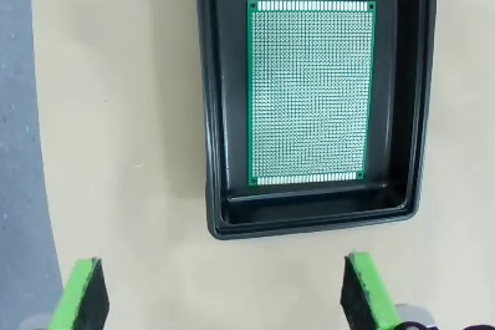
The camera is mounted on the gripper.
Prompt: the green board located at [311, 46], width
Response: 0.078 meters

